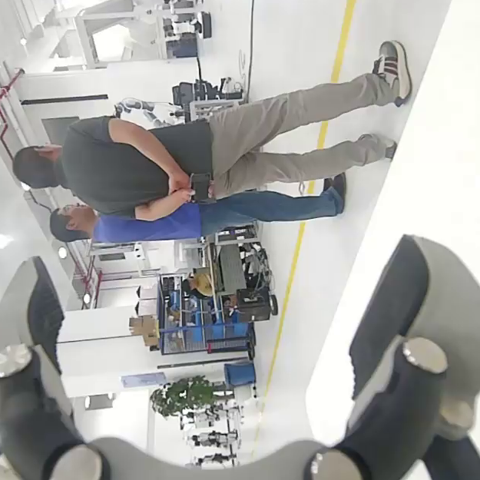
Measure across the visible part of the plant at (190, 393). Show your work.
True size ~ 114.7 cm
Edges: (151, 405), (215, 386)
Size in the image = sqrt((215 - 151)**2 + (405 - 386)**2) = 67 px
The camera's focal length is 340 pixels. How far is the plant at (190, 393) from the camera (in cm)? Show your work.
Depth = focal length * true size / size in the image = 340 * 114.7 / 67 = 582.1 cm
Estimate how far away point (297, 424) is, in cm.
352.6
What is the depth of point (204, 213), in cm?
175.5
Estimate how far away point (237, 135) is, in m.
1.420
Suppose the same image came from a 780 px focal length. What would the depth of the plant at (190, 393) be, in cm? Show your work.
Depth = focal length * true size / size in the image = 780 * 114.7 / 67 = 1335.3 cm
